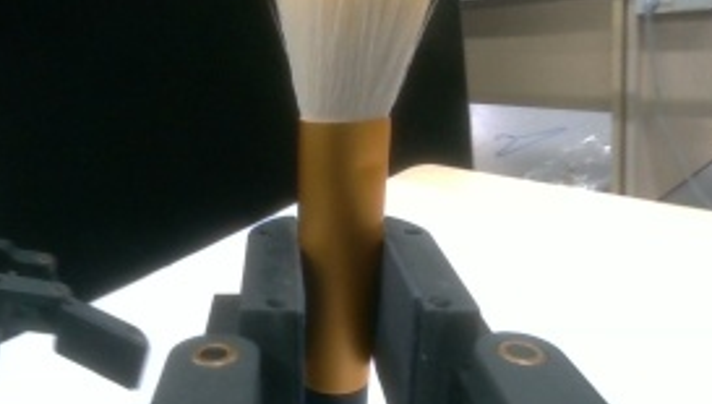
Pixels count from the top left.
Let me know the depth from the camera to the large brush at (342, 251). Its depth is about 9 cm.
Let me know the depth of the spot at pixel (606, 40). Its depth is about 160 cm.
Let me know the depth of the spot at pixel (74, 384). Its depth is about 37 cm.
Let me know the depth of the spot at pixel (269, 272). Its depth is about 9 cm.
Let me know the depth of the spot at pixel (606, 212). Its depth is about 51 cm.
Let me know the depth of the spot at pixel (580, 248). Its depth is about 43 cm.
